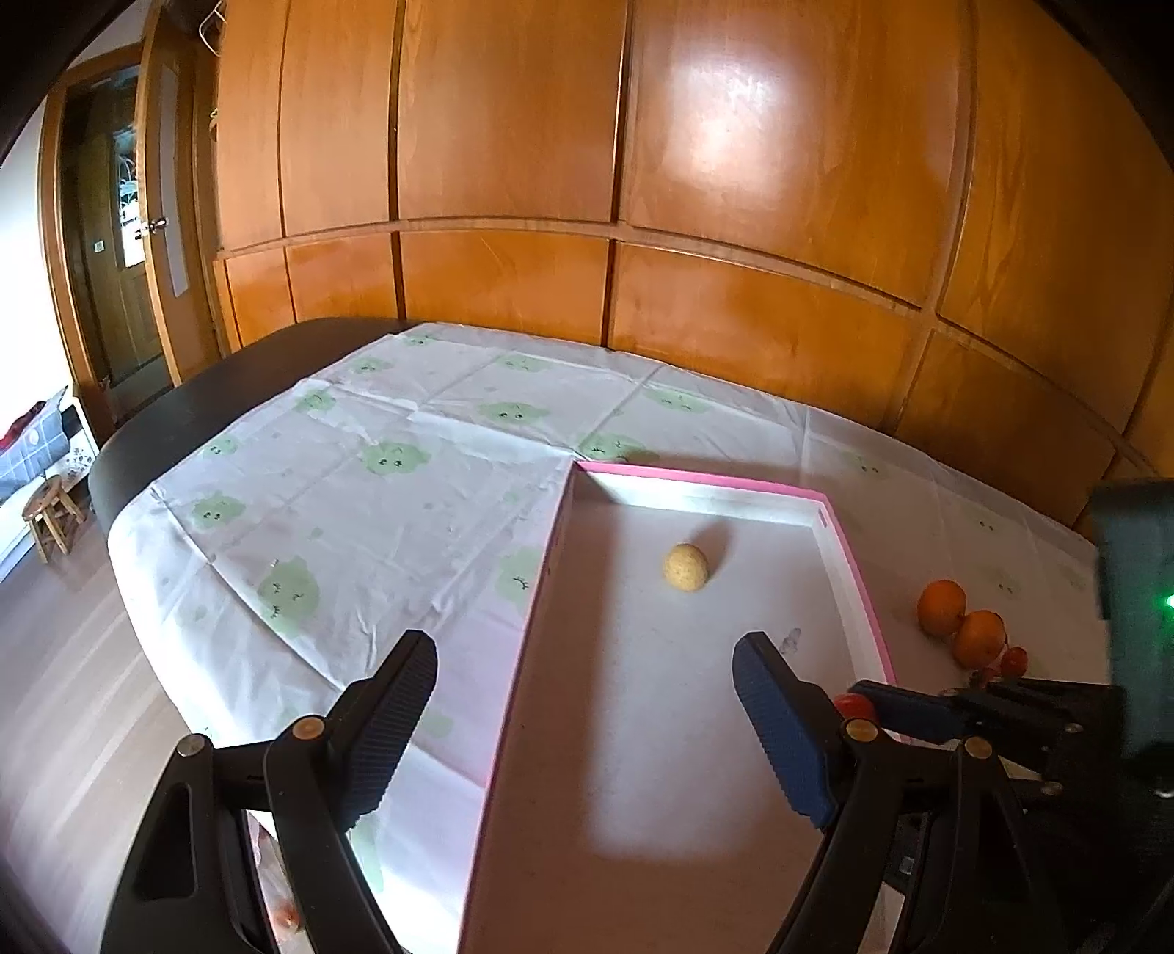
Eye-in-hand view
Which way across the photo must the pink-rimmed box seen at (637, 823) be dragged so that it reaches the red tomato seen at (853, 700)? Pick right or left.
A) left B) right
Answer: B) right
In terms of width, is the small tan round fruit seen at (687, 571) smaller than 6 centimeters?
A) No B) Yes
Answer: B) Yes
What vertical direction in the picture is the small tan round fruit seen at (687, 571) from the pink-rimmed box seen at (637, 823), up or down?
A) up B) down
Answer: A) up
To move the small tan round fruit seen at (687, 571) onto the spot where the red tomato seen at (853, 700) is, which way and how far in camera left/right, up/down and forward/back?
A) 5.6 centimeters to the left, then 4.6 centimeters down, then 9.3 centimeters back B) 5.6 centimeters to the right, then 4.6 centimeters up, then 9.3 centimeters back C) 5.6 centimeters to the left, then 4.6 centimeters up, then 9.3 centimeters back D) 5.6 centimeters to the right, then 4.6 centimeters down, then 9.3 centimeters back
Answer: D) 5.6 centimeters to the right, then 4.6 centimeters down, then 9.3 centimeters back
in terms of distance from the camera, is the small tan round fruit seen at (687, 571) farther or closer than the pink-rimmed box seen at (637, 823)?
A) farther B) closer
Answer: A) farther
